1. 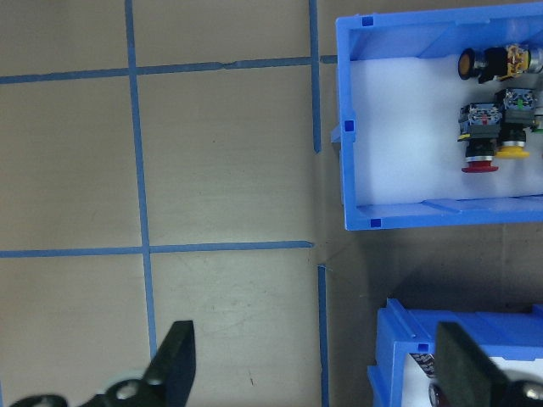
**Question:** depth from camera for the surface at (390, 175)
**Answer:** approx. 49.8 centimeters

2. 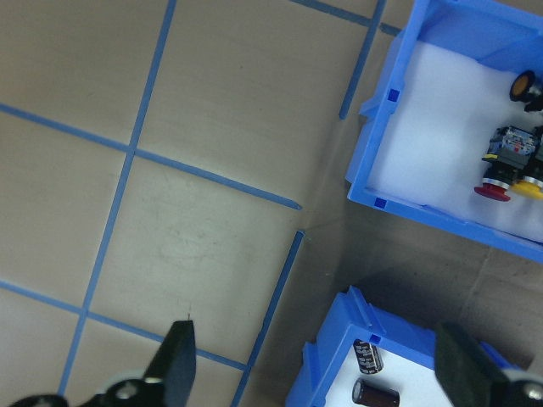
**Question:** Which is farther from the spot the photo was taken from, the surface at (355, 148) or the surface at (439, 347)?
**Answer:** the surface at (355, 148)

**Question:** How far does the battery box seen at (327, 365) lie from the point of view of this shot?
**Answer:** approx. 40.8 centimeters

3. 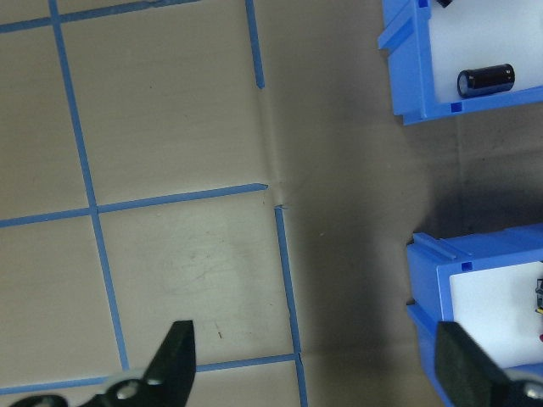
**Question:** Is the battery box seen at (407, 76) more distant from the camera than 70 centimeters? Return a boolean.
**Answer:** false

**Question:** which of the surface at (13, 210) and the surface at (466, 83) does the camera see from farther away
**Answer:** the surface at (13, 210)

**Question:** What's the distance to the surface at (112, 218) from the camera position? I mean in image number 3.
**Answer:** approx. 51.3 centimeters

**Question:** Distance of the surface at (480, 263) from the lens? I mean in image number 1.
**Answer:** approx. 51.0 centimeters

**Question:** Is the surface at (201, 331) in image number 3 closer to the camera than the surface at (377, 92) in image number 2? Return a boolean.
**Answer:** false

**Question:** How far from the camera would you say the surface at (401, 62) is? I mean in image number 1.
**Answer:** approx. 48.2 centimeters

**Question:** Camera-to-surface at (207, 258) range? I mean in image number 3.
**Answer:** approx. 51.7 centimeters

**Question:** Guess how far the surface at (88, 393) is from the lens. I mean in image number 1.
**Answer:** approx. 56.4 centimeters

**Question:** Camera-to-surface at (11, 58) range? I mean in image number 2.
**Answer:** approx. 49.2 centimeters

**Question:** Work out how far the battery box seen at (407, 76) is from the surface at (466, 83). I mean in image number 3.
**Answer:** approx. 8.1 centimeters

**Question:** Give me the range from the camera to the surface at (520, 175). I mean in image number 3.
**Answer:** approx. 49.3 centimeters

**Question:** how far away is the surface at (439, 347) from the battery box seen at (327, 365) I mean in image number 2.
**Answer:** approx. 29.7 centimeters

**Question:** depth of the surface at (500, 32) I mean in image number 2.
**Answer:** approx. 36.4 centimeters

